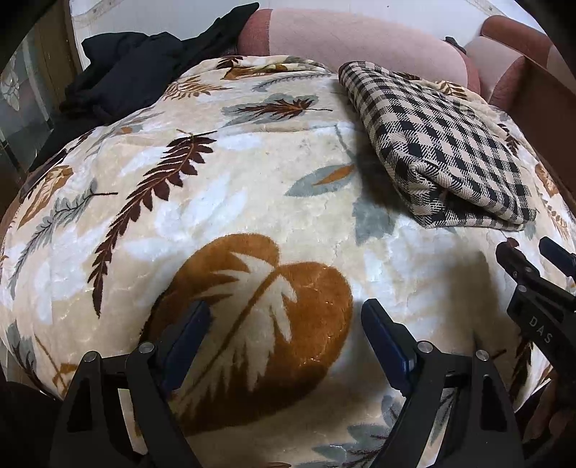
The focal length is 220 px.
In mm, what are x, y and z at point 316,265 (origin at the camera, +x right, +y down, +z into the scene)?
(17, 15, 133)

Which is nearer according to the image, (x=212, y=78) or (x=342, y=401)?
(x=342, y=401)

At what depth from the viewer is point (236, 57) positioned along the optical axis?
0.39 meters

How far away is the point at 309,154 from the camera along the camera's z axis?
0.20m

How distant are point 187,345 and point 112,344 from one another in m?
0.08

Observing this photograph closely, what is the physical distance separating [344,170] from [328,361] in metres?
0.16

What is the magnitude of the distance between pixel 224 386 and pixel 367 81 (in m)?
0.33

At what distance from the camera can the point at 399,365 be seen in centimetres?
6.5

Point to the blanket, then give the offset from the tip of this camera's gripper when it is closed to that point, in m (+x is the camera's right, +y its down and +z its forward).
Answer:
[216,201], offset (-0.056, -0.065, 0.034)

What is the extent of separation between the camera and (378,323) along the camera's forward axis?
8.7 cm

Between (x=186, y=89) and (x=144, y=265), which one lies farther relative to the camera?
(x=186, y=89)

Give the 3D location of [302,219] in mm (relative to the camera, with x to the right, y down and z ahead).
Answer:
(10, -14, 155)

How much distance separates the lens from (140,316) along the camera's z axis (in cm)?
10.9

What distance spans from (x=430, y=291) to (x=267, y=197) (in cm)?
13.7

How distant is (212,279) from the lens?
125mm

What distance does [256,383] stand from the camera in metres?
0.09

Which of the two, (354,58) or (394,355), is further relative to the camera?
(354,58)

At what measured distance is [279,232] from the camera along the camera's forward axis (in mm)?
148
